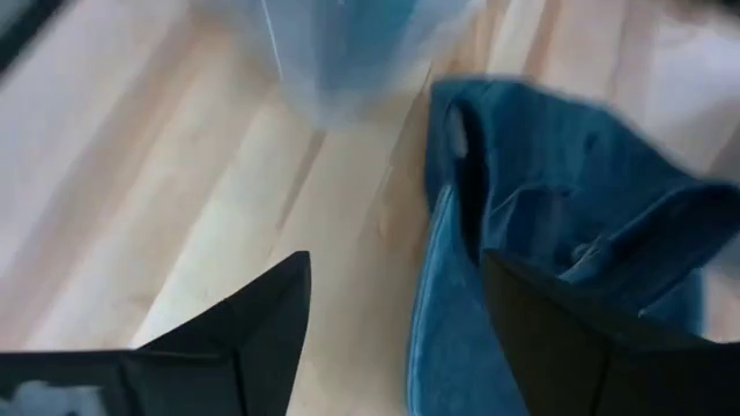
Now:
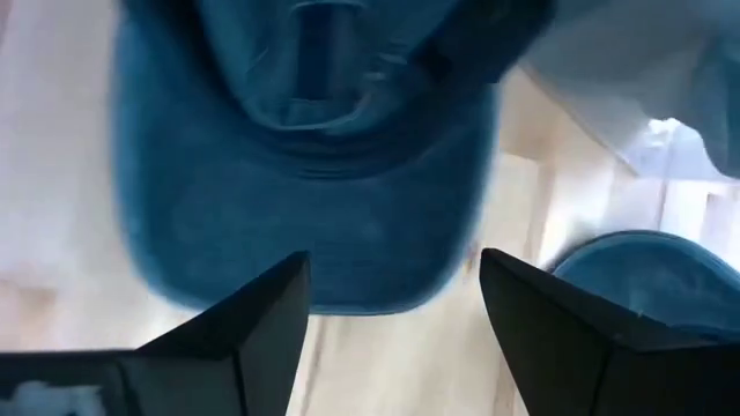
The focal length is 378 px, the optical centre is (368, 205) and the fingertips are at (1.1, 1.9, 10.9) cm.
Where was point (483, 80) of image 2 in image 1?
[692, 264]
